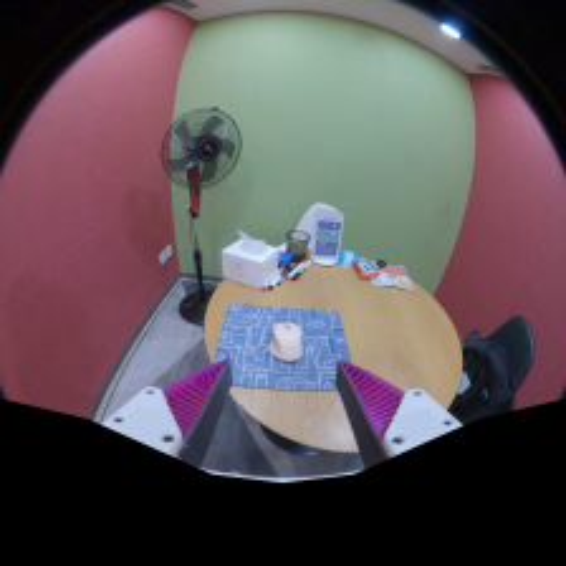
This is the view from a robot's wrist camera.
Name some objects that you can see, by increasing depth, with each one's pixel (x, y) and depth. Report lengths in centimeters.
beige computer mouse: [286, 342]; 45.1 cm
blue mouse pad: [243, 339]; 49.6 cm
white tissue box: [238, 264]; 66.1 cm
marker pen: [279, 279]; 70.8 cm
orange snack packet: [367, 271]; 78.0 cm
black mesh pen holder: [299, 241]; 79.8 cm
black pedestal fan: [200, 147]; 85.1 cm

